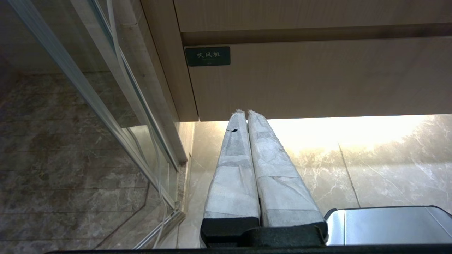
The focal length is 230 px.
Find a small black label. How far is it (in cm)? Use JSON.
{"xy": [203, 56], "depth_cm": 51.3}
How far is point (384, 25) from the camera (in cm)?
46.0
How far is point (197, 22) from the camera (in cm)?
44.8
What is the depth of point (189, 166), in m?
0.84
